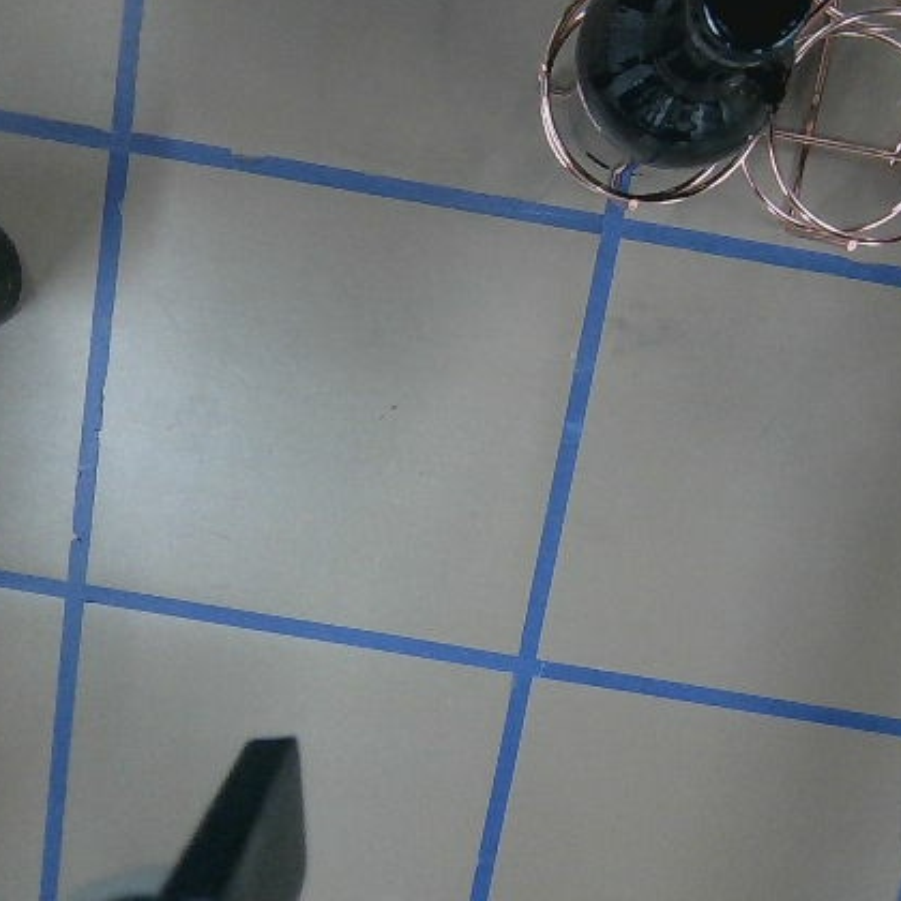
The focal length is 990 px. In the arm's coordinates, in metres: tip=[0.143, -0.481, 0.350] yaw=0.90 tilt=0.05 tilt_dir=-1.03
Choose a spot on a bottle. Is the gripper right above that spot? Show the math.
Bottle: at (655, 69)
Spot straight below the gripper: (561, 404)
Error right in the picture: about 0.027 m
Error up in the picture: about 0.134 m
Picture right, in the arm's axes = (cos(yaw), sin(yaw)) = (cos(0.90), sin(0.90)) = (0.622, 0.783)
Picture up, in the arm's axes = (-sin(yaw), cos(yaw)) = (-0.783, 0.622)
Move = error right * picture right + error up * picture up = 0.027 * (0.622, 0.783) + 0.134 * (-0.783, 0.622) = (-0.088, 0.104) m
New position = tip + move = (0.143, -0.481) + (-0.088, 0.104) = (0.055, -0.377) m
Length of the move = sqrt((-0.088)^2 + 0.104^2) = 0.136 m
Lined up (within 0.02 m)? 0.136 >= 0.02, so no
